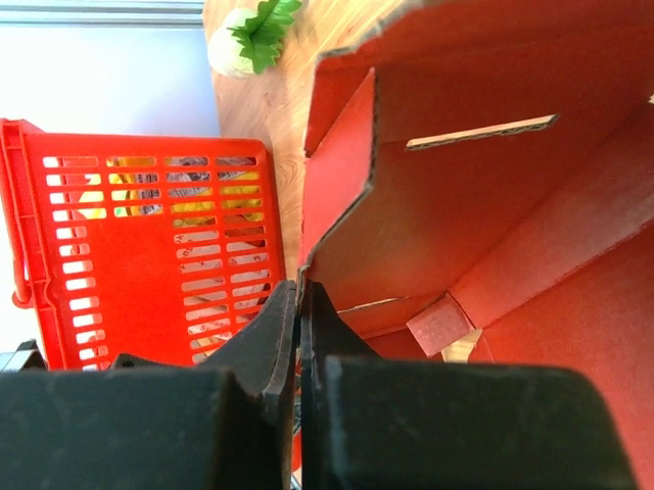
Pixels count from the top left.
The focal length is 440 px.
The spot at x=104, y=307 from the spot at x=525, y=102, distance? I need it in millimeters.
379mm
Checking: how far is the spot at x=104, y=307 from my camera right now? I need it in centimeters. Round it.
38cm
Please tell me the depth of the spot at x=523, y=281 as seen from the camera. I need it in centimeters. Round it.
19cm
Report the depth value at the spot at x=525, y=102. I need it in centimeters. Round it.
12cm
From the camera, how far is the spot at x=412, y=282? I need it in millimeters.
202mm
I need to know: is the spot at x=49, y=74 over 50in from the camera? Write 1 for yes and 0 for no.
0
